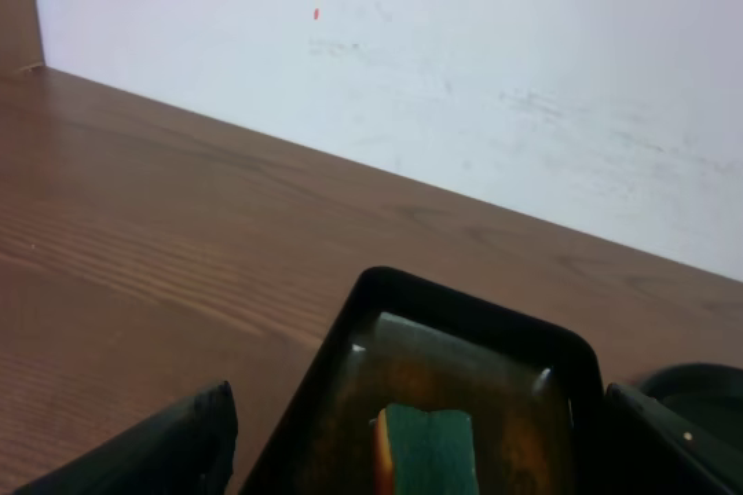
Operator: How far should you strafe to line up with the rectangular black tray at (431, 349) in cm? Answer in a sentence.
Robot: In the left-right direction, the rectangular black tray is displaced from the claw by 1.1 cm to the right.
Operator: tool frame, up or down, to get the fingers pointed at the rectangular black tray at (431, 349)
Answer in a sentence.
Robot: To aim directly at the rectangular black tray at (431, 349), the end effector must shift, in its own frame, down.
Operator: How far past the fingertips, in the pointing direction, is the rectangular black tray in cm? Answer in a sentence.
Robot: The remaining forward travel before the fingers are even with the rectangular black tray is 20.7 cm.
